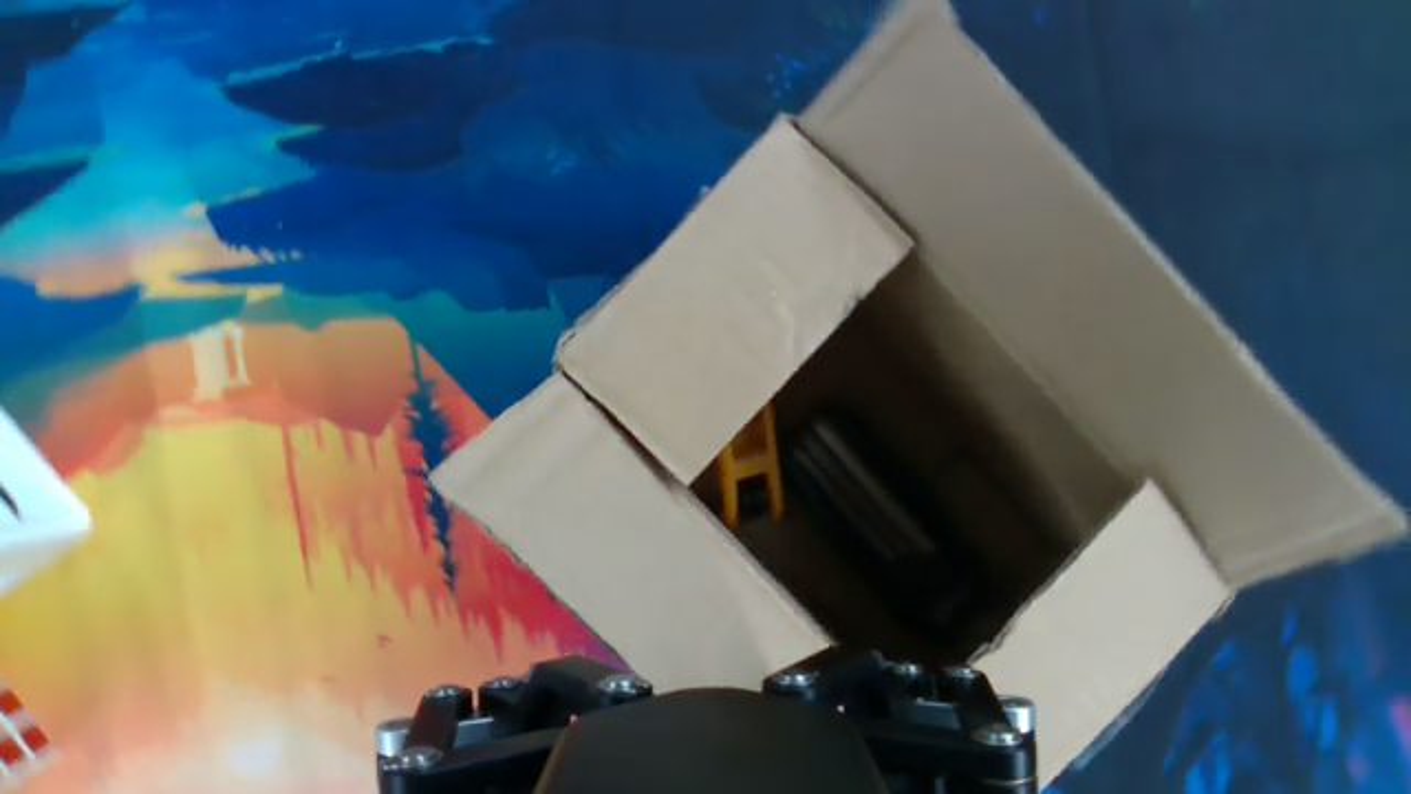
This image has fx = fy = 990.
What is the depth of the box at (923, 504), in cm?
31.1
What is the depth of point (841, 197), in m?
0.304
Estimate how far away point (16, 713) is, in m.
0.421
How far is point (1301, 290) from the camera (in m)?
0.480
